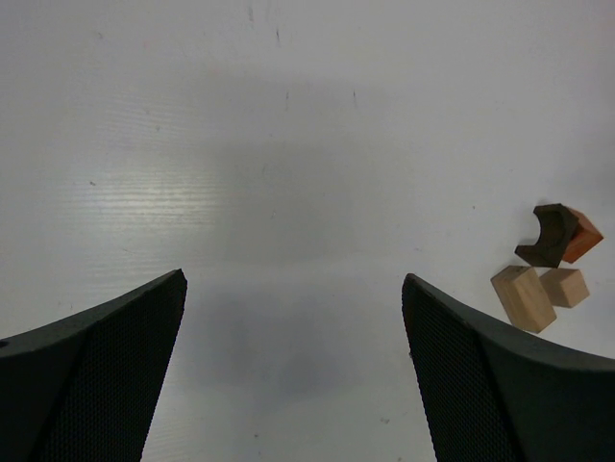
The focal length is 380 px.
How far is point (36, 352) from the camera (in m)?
0.07
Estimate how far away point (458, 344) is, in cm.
9.1
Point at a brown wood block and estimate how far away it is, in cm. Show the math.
Position in the image: (517, 286)
Endpoints: (508, 266), (540, 331)
Apparent size = √((540 - 508)² + (331 - 266)²) = 72 px
True size ≈ 6.8 cm
Distance from the camera = focal length · true size / apparent size = 380 · 6.8 / 72 = 35.9 cm
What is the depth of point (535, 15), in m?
0.41
